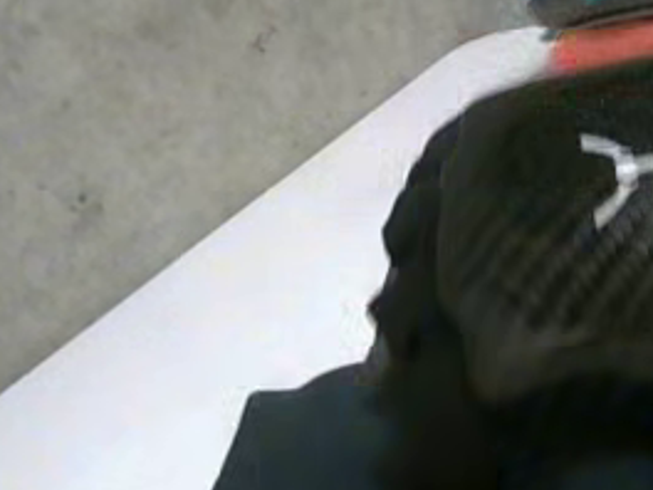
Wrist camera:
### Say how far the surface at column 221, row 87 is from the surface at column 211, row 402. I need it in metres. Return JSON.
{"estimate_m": 0.346}

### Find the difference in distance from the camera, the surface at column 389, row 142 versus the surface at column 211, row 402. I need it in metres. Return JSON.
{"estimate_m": 0.269}

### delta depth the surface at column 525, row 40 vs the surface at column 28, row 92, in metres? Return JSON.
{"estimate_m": 0.176}

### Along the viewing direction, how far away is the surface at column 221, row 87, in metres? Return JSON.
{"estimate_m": 0.796}

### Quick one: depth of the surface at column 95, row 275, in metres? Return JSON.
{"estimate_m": 0.729}

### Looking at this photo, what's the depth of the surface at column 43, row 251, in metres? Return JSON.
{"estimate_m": 0.703}

